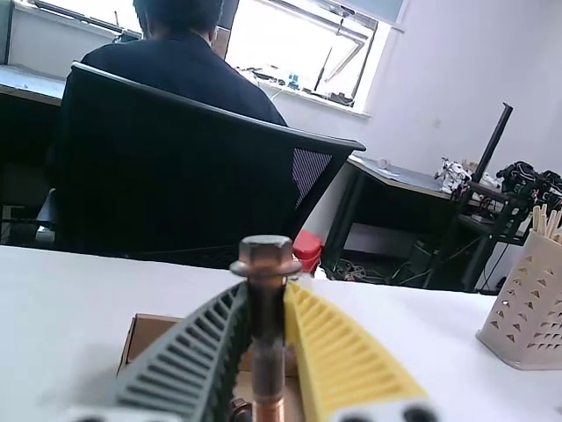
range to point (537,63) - 2.010 meters
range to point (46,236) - 0.640 meters
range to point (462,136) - 2.067 meters
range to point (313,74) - 1.970 meters
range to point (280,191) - 0.645 meters
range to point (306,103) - 1.924 meters
